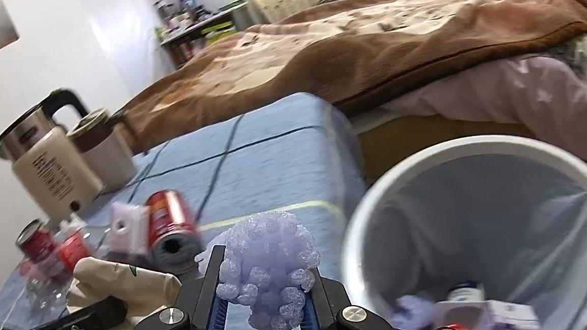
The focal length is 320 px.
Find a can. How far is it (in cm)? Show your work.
Location: (174, 241)
Opposite edges: (148, 239), (195, 225)
Size in the image = sqrt((195 - 148)^2 + (239 - 225)^2) = 49 px
Actual size: about 4.4 cm
Depth = focal length * actual size / size in the image = 320 * 4.4 / 49 = 28.7 cm
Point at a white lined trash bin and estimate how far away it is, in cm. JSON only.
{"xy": [516, 216], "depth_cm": 23.2}
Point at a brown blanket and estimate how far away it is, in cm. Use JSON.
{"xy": [358, 53], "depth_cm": 60.1}
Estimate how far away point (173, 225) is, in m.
0.270
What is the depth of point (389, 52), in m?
0.571
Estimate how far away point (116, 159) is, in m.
0.516
